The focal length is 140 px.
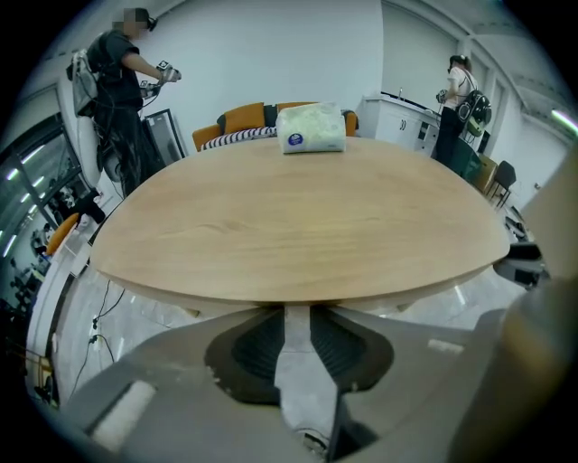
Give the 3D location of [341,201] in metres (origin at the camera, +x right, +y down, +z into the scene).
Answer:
(0.051, -0.036, 0.136)

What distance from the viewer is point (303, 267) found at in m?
0.09

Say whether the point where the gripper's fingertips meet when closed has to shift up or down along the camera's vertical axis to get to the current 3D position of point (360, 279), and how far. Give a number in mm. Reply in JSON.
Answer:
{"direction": "up", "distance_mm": 25}

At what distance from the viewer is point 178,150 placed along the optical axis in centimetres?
168.5

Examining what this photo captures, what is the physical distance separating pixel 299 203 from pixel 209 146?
1736 mm

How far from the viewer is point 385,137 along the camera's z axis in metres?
1.23

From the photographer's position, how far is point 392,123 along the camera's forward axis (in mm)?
1084

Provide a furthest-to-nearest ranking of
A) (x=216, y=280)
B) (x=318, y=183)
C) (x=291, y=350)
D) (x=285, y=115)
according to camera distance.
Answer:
(x=291, y=350)
(x=285, y=115)
(x=318, y=183)
(x=216, y=280)

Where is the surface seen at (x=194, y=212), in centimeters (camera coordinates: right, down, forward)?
(-11.5, -2.6, 13.9)

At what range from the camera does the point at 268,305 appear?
8.1cm

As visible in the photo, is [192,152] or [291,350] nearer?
[291,350]

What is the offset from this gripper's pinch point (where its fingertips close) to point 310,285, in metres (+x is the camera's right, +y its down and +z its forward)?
(0.002, -0.023, -0.030)

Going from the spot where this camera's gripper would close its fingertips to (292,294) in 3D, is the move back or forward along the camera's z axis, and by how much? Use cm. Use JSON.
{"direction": "back", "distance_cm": 2.6}

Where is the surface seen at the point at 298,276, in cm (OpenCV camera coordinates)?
(0.3, 2.6, 8.5)

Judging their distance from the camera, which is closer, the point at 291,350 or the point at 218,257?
the point at 218,257

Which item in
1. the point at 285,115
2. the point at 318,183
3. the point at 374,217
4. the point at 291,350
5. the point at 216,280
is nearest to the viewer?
the point at 216,280

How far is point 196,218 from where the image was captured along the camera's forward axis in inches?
5.18

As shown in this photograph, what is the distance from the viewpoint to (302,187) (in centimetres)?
15.8

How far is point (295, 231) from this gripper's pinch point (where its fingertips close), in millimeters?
57

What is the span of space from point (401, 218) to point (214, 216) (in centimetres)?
19.1

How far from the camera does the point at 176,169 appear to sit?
29.6cm

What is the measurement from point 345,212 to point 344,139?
0.713 ft

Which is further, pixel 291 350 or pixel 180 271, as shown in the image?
pixel 291 350

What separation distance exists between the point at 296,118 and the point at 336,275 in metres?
0.28

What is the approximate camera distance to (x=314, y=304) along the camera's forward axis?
92 millimetres

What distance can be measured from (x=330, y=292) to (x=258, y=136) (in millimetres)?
1561

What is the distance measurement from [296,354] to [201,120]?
2.76 metres
